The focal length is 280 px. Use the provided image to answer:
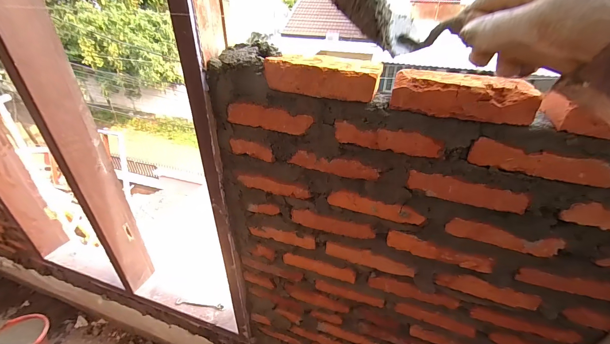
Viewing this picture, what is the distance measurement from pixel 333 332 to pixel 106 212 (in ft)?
2.89

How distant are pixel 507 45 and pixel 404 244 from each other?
0.42m

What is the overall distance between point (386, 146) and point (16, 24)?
3.010 feet

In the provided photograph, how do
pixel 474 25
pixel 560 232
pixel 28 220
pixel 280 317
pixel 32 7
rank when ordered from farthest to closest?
1. pixel 28 220
2. pixel 280 317
3. pixel 32 7
4. pixel 560 232
5. pixel 474 25

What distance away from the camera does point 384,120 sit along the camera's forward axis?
0.46 metres

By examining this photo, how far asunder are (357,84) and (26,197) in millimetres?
1587

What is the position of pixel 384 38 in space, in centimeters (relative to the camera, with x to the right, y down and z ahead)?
(8.8, -14.8, 31.0)

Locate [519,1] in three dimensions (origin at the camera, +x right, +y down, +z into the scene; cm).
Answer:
(18.6, -14.7, 24.1)

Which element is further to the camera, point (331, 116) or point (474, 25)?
point (331, 116)

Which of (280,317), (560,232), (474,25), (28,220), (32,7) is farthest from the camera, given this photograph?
(28,220)

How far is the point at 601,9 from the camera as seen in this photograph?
0.20 metres

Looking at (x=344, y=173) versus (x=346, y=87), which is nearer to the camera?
(x=346, y=87)

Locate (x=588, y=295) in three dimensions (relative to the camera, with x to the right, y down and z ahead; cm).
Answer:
(50.0, 21.8, 49.3)

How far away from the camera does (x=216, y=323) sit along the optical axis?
3.653 ft

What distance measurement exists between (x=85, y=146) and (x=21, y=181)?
67.1 cm

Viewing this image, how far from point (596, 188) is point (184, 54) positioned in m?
0.68

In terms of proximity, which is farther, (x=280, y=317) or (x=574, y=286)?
(x=280, y=317)

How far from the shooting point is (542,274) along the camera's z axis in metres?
0.51

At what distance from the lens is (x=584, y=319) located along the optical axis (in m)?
0.53

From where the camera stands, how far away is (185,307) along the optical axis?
1.16 m

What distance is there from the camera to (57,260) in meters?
1.40

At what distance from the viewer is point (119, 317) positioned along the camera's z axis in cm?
136.1

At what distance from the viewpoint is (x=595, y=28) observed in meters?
0.20
